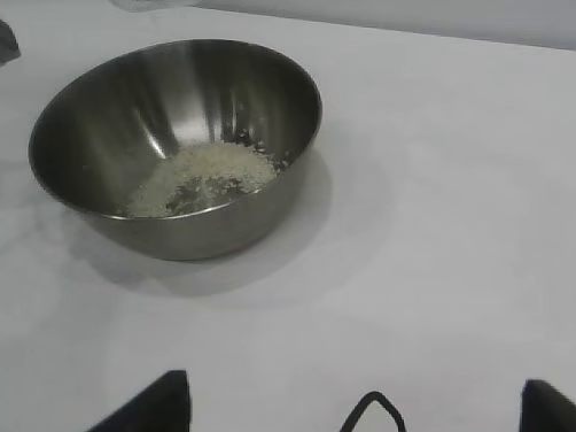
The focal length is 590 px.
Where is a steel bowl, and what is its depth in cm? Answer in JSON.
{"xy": [165, 98], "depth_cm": 51.8}
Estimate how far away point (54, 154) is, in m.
0.439
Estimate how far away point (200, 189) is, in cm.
50.9
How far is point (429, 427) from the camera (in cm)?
37.3
